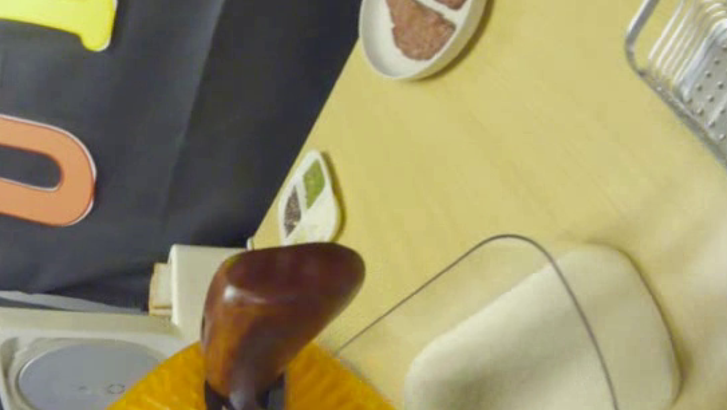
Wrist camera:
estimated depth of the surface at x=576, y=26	295 mm
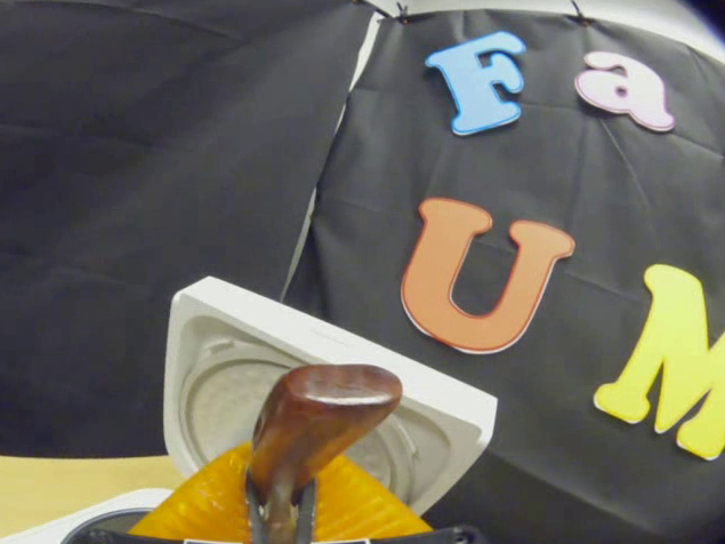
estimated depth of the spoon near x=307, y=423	77 mm
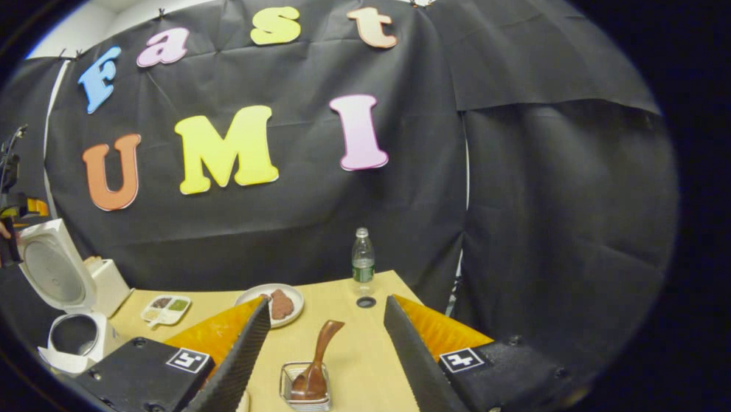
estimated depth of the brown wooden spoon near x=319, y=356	298 mm
